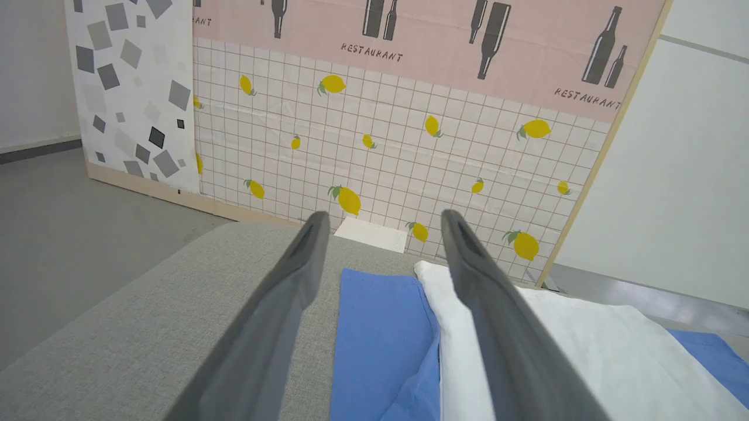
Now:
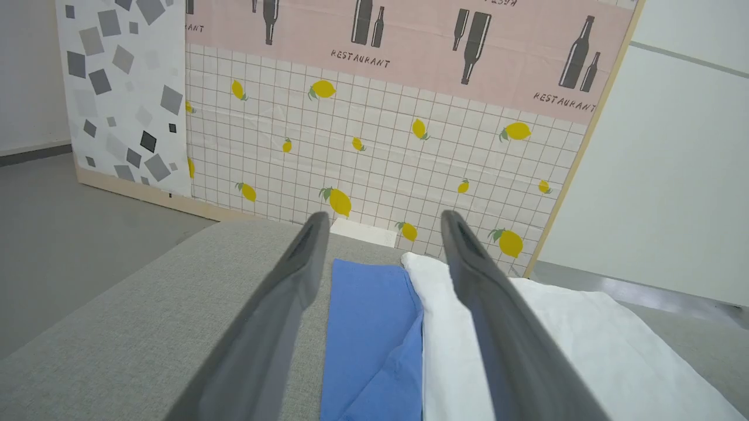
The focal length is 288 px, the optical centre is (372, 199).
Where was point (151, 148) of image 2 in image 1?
[159, 144]
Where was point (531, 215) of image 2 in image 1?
[549, 217]
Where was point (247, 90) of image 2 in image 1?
[255, 85]
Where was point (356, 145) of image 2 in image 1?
[367, 142]
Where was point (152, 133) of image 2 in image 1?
[160, 129]
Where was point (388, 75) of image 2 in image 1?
[400, 69]
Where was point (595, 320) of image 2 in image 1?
[624, 339]
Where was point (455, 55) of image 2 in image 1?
[472, 49]
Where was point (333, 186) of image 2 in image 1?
[342, 184]
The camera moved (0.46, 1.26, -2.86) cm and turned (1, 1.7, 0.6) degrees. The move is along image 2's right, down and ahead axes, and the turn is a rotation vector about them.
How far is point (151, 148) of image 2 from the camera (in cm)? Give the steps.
In image 1: (159, 144)
Lens distortion: small
With the camera's turn undone = (159, 144) rotated by (-1, -1.7, -0.6) degrees = (146, 150)
Disparity in x = 146 − 151 = -5 px, too small to triangulate
Depth by eye ≈ 106.4 cm
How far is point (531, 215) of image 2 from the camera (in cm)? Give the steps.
In image 1: (549, 217)
Lens distortion: small
With the camera's turn undone = (549, 217) rotated by (-1, -1.7, -0.6) degrees = (538, 220)
Disparity in x = 538 − 531 = 7 px, too small to triangulate
Depth by eye ≈ 91.1 cm
